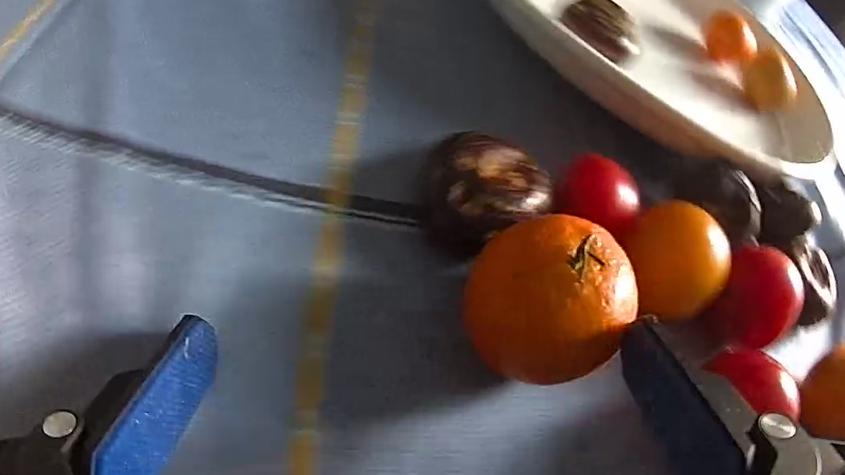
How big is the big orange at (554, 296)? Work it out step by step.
Actual span: about 4.4 cm
Edges: (468, 338), (628, 262)
Apparent span = sqrt((628 - 468)^2 + (338 - 262)^2) = 177 px
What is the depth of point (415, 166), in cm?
16.7
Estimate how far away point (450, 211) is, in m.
0.140
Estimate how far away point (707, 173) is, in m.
0.164
